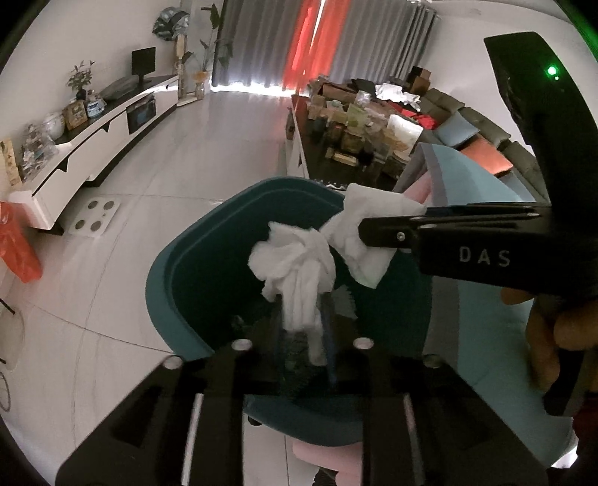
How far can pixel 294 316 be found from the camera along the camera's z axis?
114 millimetres

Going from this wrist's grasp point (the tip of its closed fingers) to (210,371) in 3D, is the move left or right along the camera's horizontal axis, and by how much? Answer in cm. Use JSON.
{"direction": "left", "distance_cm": 3.2}

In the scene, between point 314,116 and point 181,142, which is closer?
point 314,116

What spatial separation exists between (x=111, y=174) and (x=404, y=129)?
5.895 ft

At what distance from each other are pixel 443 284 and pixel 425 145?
31.1cm

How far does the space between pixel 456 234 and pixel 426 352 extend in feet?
0.328

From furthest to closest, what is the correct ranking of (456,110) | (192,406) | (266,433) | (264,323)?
(456,110) > (266,433) > (264,323) > (192,406)

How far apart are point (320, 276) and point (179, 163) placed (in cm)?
158.2

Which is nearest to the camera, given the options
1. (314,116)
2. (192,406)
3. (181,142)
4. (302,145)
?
(192,406)

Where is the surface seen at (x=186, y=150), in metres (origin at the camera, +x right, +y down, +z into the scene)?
(-0.860, -0.681, 1.459)

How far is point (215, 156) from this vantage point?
147.3 cm

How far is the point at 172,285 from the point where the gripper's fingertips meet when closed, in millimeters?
88

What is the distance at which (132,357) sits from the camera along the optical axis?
560 millimetres

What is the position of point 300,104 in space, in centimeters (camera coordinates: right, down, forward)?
(-1.2, -90.2, 131.3)

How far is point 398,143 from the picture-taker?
930mm

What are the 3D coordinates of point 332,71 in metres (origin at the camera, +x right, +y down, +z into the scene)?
(0.444, -2.569, 2.732)

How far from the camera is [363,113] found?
3.254 feet

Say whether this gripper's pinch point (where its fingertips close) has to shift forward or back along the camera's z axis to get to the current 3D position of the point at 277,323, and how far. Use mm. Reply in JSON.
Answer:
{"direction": "back", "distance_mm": 34}

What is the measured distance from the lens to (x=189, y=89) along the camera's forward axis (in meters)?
2.214

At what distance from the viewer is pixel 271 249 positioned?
15.4cm

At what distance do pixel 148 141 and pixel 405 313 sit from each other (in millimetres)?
2090

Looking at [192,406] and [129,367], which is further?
[129,367]

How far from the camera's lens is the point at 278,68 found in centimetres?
265.1

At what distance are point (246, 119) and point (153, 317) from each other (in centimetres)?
236.7

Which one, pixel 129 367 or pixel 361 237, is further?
pixel 129 367

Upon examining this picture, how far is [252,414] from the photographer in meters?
0.095

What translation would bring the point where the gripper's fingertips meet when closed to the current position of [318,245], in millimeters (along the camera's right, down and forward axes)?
(10, -33, 15)
